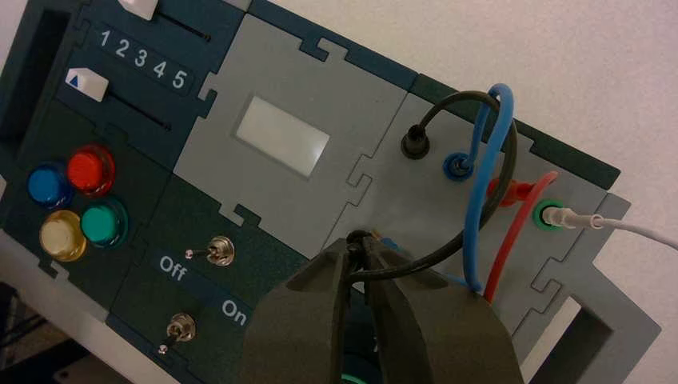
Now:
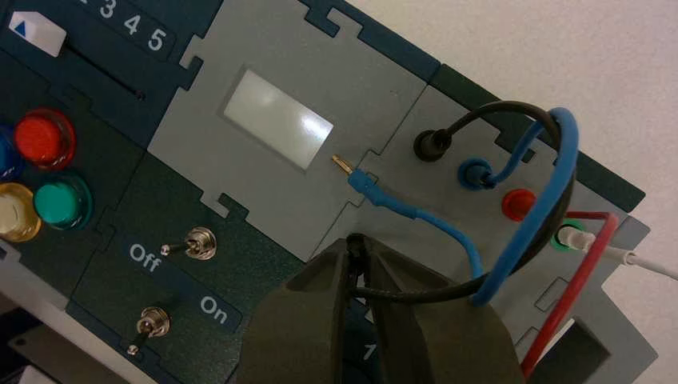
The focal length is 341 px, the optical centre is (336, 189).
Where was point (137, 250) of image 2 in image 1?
[166, 261]
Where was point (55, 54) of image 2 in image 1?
[100, 100]
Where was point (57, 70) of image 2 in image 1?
[100, 112]
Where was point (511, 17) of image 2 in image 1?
[490, 32]
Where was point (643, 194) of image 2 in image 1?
[617, 171]
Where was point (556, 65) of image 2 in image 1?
[538, 70]
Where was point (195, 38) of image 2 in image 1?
[210, 74]
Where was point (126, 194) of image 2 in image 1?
[156, 211]
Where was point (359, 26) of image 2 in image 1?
[345, 50]
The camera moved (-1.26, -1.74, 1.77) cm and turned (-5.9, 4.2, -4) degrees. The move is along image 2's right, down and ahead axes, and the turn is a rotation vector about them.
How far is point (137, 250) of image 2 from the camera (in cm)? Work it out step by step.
Same point in image 1: (166, 261)
Lens distortion: small
With the camera's turn undone = (166, 261) rotated by (5.9, -4.2, 4) degrees = (133, 214)
Parallax in y = 214 - 250 = -36 px
Pixels from centre = 214 - 189 = 25 px
Depth = (focal length · move down - pixels from centre · move ahead) / parallax = (341 · (-1.74) - 25 · 1.77) / (-36) = (-593.34 - 44.25) / (-36) = -637.59 / (-36) = 17.7 cm
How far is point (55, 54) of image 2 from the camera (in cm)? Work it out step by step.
Same point in image 1: (100, 100)
Lens distortion: small
With the camera's turn undone = (100, 100) rotated by (5.9, -4.2, 4) degrees = (60, 36)
Parallax in y = 36 - 54 = -18 px
Pixels from centre = 36 - 189 = -153 px
Depth = (focal length · move down - pixels from centre · move ahead) / parallax = (341 · (-1.74) - (-153) · 1.77) / (-18) = (-593.34 - (-270.81)) / (-18) = -322.53 / (-18) = 17.9 cm
